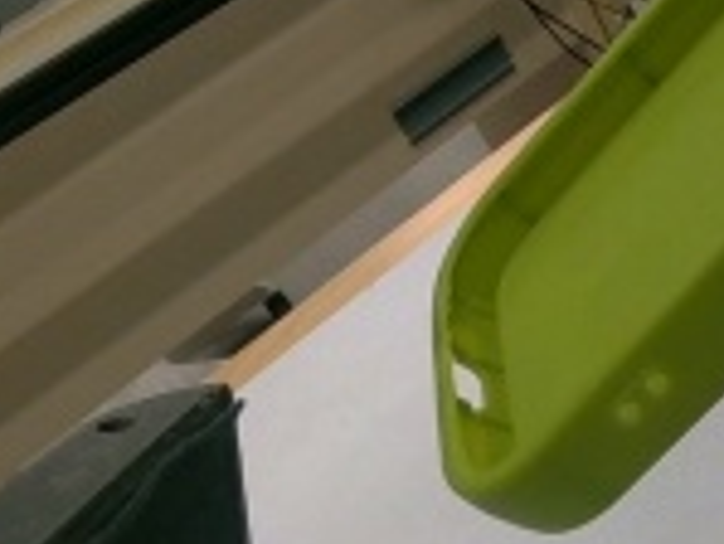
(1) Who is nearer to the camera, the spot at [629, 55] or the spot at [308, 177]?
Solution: the spot at [629, 55]
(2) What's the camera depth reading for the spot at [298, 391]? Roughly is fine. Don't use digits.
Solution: forty-two centimetres
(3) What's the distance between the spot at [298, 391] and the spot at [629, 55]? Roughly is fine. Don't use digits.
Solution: twenty-seven centimetres
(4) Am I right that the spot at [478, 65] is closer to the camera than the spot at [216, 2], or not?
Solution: no
